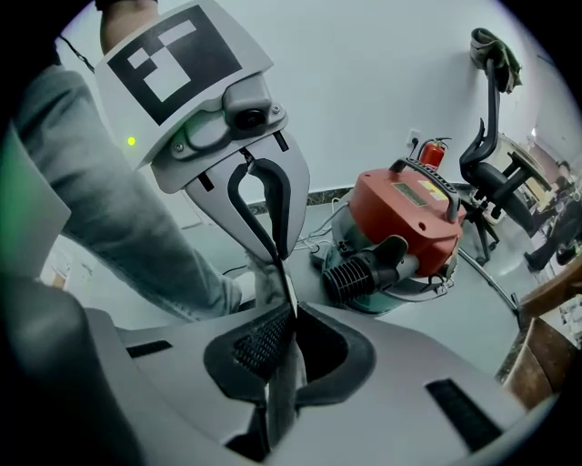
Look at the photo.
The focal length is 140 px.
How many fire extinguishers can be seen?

There is one fire extinguisher.

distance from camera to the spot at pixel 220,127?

0.075 meters

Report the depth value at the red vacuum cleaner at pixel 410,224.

0.158 meters

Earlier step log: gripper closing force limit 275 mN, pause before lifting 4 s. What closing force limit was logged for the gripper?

275 mN

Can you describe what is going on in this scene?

Two gripper devices with dark fingers are close together in the foreground, and the one at the upper left carries a black-and-white marker. Behind them, a red machine with a dark handle and hose sits on a pale floor near a white wall. A person's leg in jeans is on the left, and an office chair stands on the right.

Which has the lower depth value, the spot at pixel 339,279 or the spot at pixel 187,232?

the spot at pixel 339,279

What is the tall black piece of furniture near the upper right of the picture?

It is an office chair with something draped over its top.

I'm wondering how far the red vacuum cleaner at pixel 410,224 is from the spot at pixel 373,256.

0.071 meters

